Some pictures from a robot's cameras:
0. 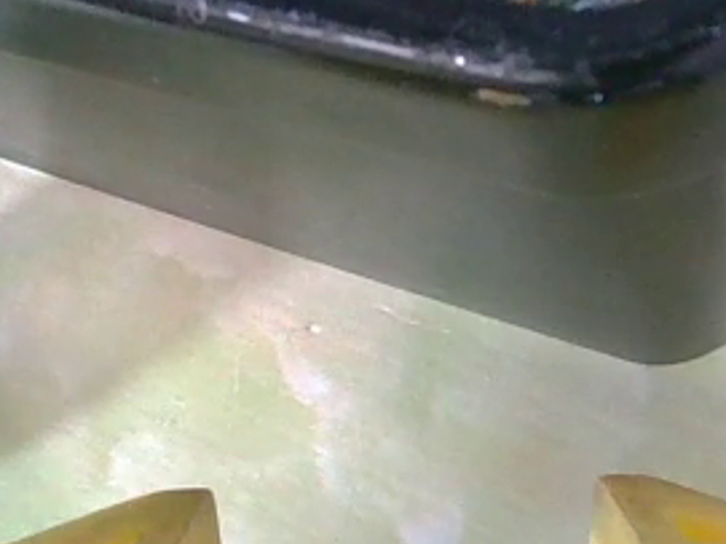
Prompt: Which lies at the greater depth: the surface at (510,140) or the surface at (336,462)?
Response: surface at (336,462)

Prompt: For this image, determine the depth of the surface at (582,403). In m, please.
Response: 0.132

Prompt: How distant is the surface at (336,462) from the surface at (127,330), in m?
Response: 0.038

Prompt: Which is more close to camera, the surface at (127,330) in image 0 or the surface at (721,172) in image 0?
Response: surface at (721,172) in image 0

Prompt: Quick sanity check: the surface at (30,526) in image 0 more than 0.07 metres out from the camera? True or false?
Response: true

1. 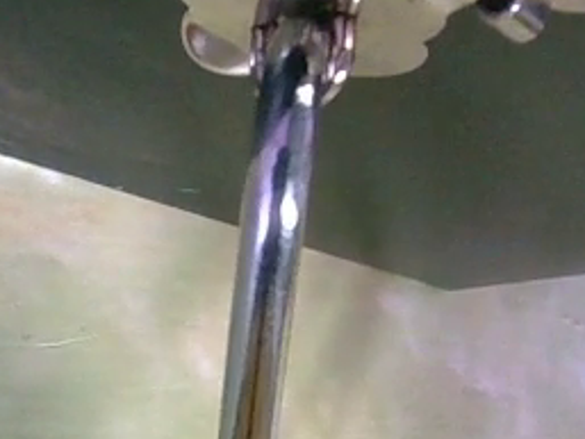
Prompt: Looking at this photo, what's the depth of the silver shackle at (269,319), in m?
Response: 0.067

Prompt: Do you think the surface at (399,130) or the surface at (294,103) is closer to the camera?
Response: surface at (294,103)

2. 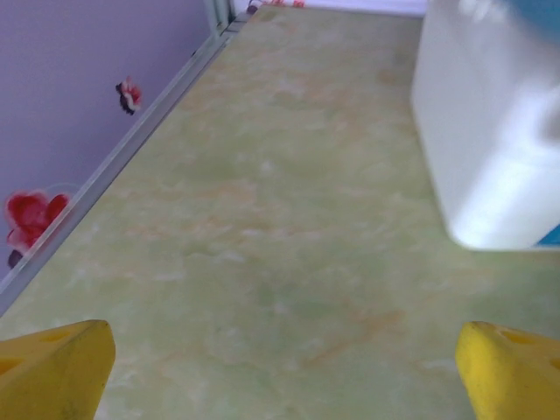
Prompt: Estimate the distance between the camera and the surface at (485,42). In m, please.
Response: 0.166

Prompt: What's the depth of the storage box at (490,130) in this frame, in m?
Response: 0.178

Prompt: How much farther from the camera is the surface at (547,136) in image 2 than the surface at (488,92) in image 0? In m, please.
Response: 0.082

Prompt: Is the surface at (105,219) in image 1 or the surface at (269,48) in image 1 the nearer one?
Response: surface at (269,48) in image 1

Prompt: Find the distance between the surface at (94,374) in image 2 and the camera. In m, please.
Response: 0.087

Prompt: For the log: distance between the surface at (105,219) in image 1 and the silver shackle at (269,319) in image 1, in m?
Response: 0.062

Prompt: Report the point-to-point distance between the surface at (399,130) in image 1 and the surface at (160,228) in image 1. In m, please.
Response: 0.045

